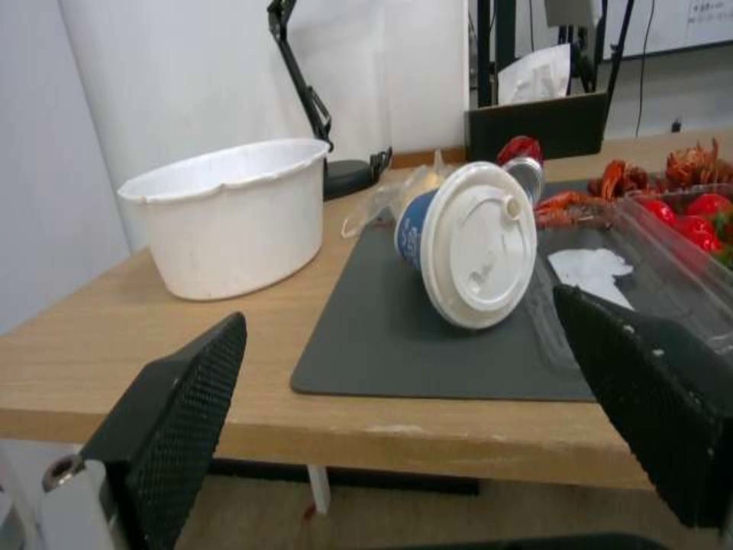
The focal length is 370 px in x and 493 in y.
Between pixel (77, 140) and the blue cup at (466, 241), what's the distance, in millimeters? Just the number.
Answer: 999
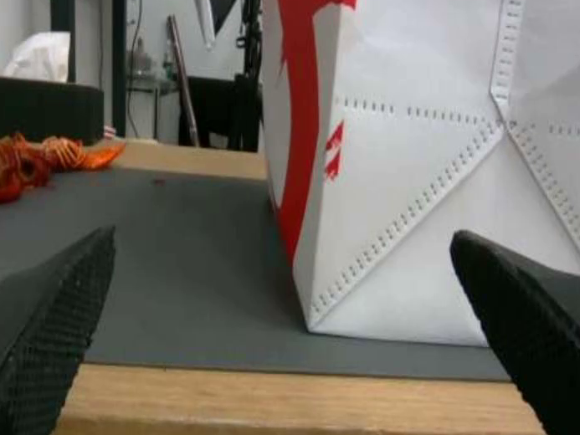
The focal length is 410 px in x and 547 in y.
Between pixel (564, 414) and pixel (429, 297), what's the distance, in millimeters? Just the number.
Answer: 147
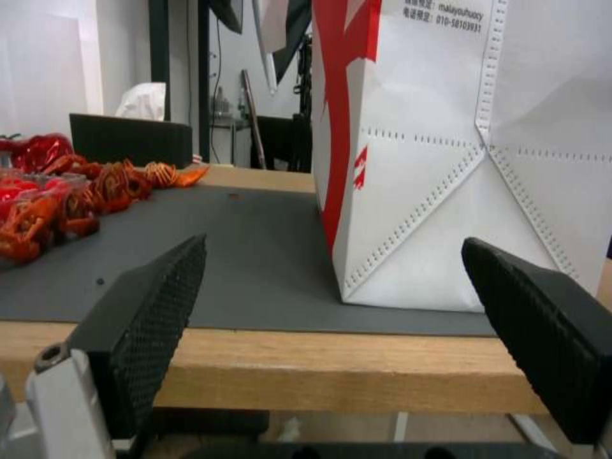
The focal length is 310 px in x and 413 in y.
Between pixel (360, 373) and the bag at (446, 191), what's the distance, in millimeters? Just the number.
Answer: 119
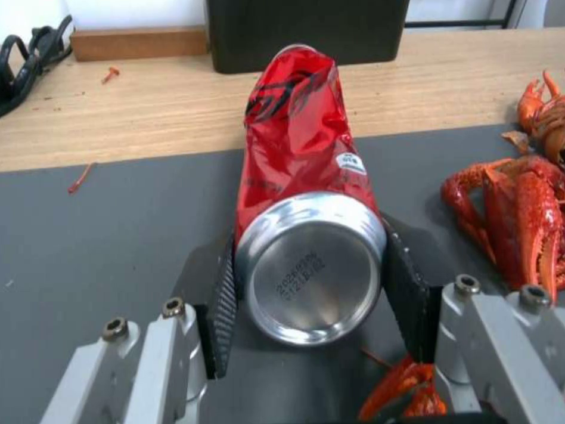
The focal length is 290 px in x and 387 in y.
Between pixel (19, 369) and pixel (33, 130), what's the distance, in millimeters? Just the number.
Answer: 181
